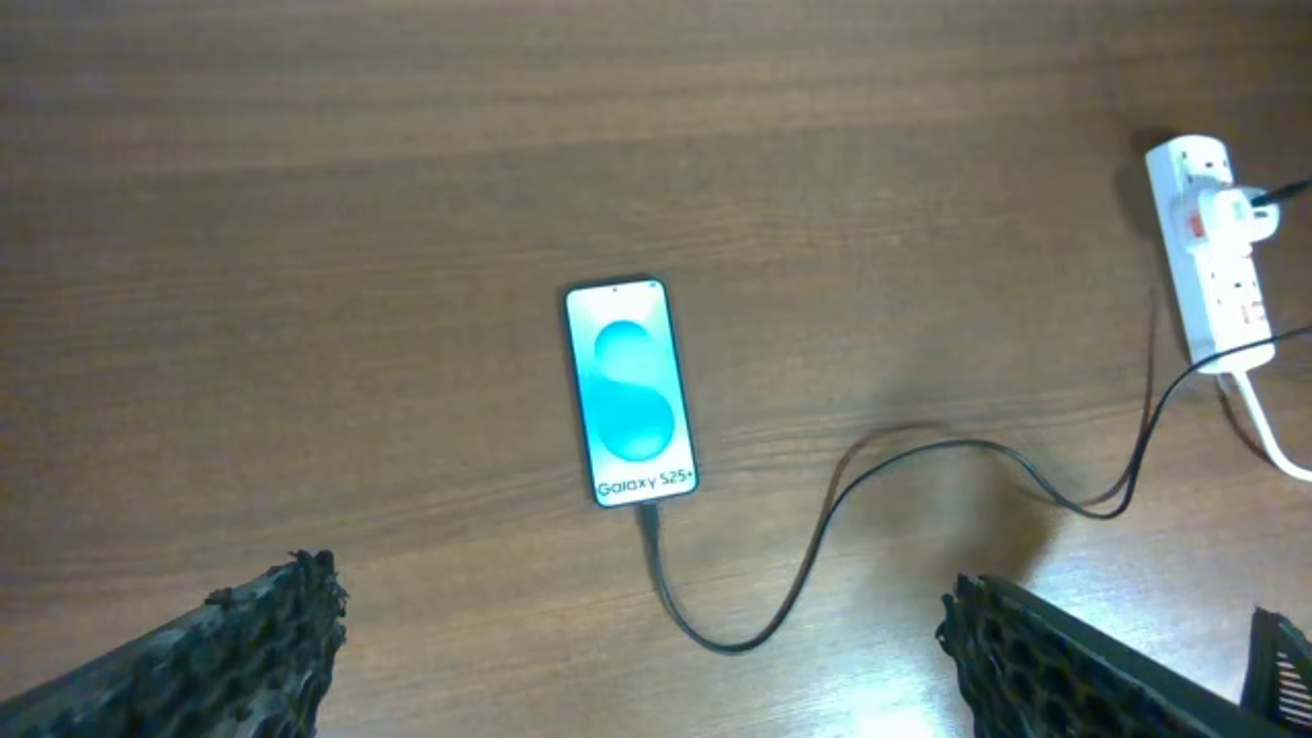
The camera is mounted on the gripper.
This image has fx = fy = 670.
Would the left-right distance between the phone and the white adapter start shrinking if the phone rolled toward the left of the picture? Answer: no
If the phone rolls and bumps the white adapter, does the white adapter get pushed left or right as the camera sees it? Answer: right
